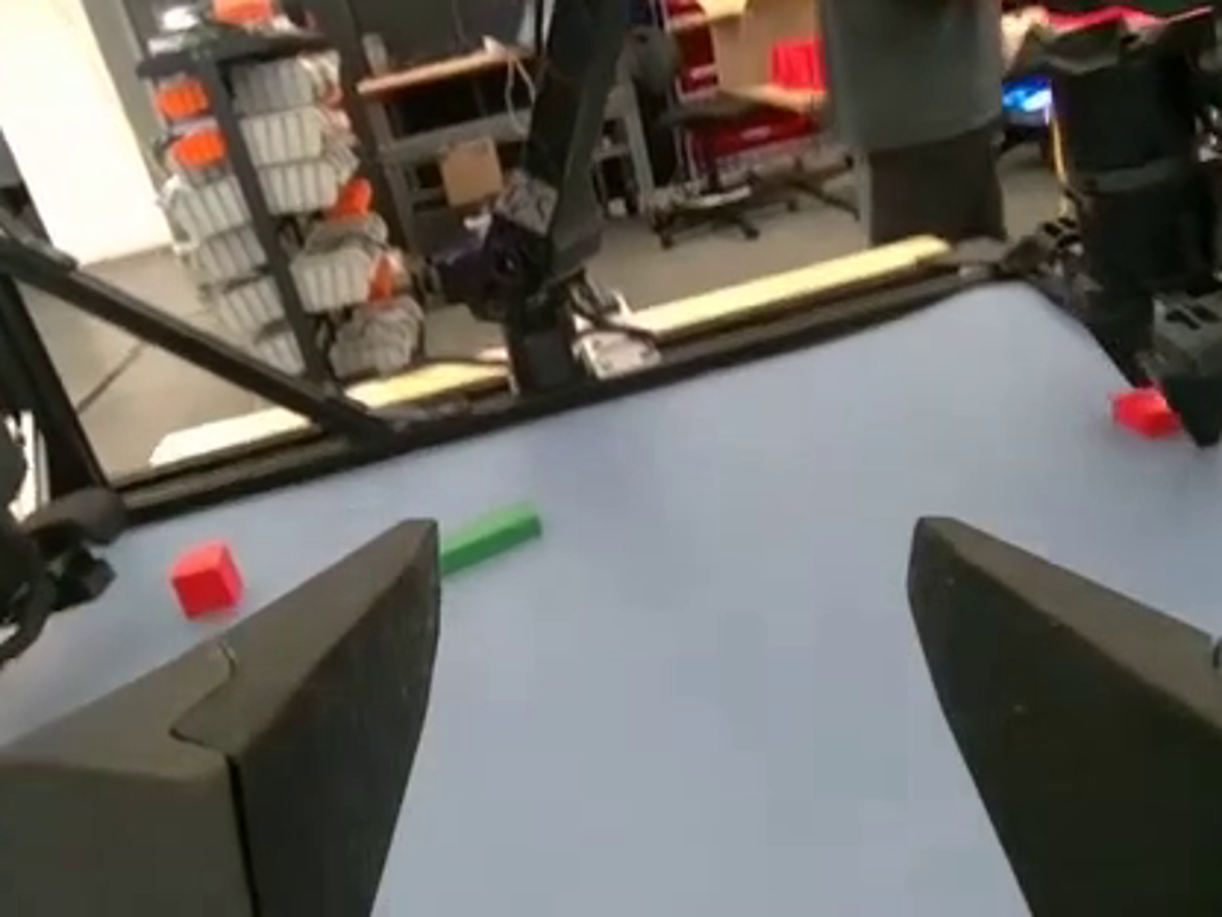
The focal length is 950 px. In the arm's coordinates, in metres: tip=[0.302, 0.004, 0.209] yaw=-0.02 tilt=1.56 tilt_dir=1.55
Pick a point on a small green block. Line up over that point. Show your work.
Small green block: pixel (503, 530)
Going straight down, the gripper lands: below the image
Error right in the image ≈ -0.103 m
Error up in the image ≈ 0.369 m
Image right, in the arm's axes = (cos(yaw), sin(yaw)) = (cos(-0.02), sin(-0.02)) = (1.000, -0.020)
Image up, in the arm's axes = (-sin(yaw), cos(yaw)) = (0.020, 1.000)
Move = error right · image right + error up · image up = -0.103 · (1.000, -0.020) + 0.369 · (0.020, 1.000) = (-0.096, 0.371) m
Target = tip + move = (0.302, 0.004) + (-0.096, 0.371) = (0.206, 0.375) m
Length of the move = √((-0.096)² + 0.371²) = 0.383 m
Already lined up (within 0.02 m)? 0.383 ≥ 0.02, so no
